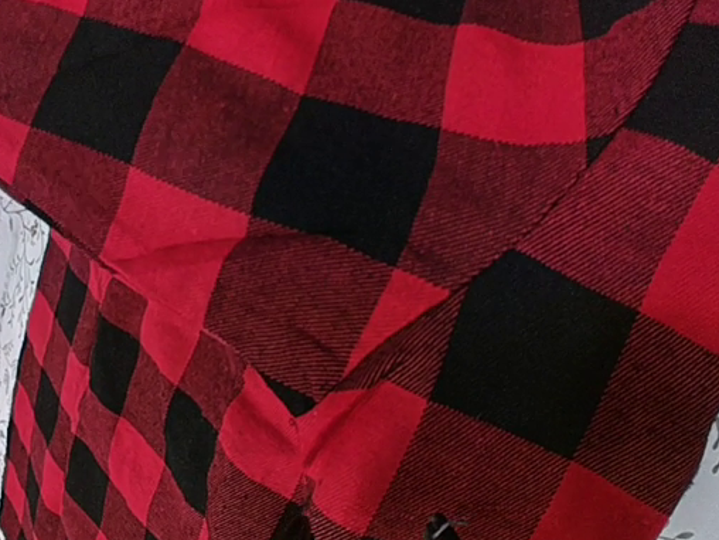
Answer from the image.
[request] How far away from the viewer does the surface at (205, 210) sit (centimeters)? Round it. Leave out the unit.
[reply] 14
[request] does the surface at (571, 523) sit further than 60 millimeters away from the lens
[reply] yep
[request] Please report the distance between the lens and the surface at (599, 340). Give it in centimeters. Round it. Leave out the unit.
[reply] 10
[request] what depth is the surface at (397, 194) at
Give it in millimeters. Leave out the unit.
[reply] 129
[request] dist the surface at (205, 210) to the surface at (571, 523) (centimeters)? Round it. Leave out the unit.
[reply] 13
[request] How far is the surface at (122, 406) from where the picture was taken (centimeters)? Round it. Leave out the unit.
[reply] 22
